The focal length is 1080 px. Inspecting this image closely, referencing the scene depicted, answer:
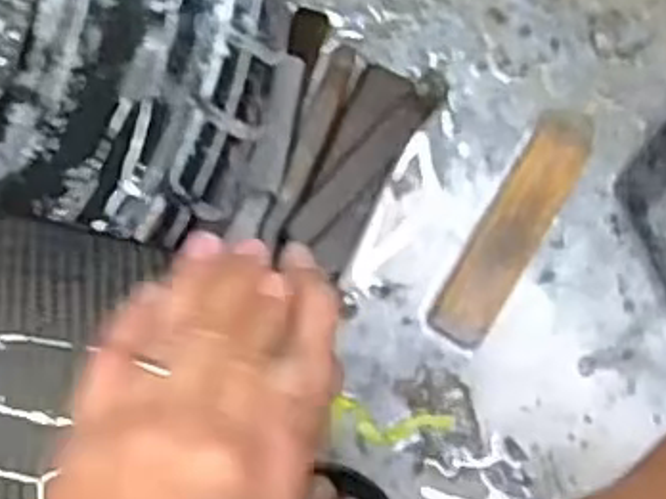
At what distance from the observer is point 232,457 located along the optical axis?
347 millimetres

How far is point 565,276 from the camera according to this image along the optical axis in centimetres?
72.2

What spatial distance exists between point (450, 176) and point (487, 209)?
32 millimetres

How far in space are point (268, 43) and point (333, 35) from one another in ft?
0.773

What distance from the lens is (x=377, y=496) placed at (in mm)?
650

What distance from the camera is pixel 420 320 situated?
2.283 feet

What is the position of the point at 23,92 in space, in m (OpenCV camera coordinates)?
(-0.132, -0.066, 0.466)

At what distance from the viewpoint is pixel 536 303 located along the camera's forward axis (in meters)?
0.716

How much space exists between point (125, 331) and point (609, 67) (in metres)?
0.465

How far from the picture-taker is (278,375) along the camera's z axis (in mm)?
379

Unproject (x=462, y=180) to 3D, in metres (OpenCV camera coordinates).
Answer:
(0.083, -0.043, 0.715)

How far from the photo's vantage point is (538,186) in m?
0.719

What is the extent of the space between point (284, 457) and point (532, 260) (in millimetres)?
383

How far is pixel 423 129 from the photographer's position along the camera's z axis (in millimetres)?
709

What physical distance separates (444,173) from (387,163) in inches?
1.90

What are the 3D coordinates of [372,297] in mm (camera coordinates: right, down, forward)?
(24, 32, 693)

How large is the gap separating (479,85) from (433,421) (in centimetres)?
22.1

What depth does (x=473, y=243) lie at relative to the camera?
708 mm
